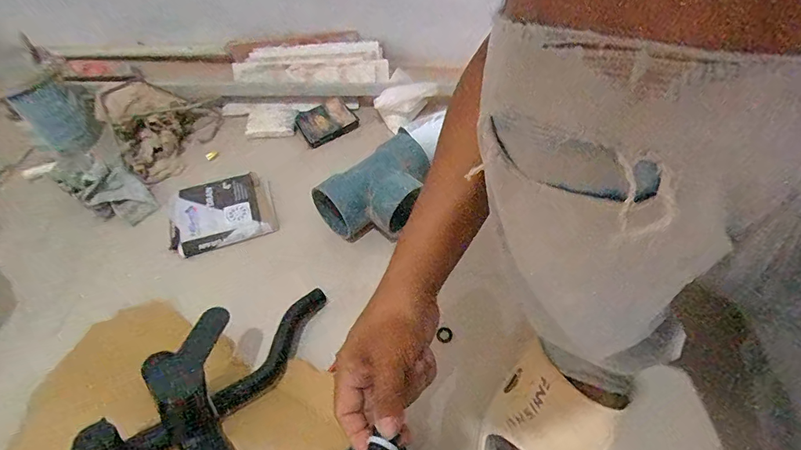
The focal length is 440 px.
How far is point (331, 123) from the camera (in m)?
0.749
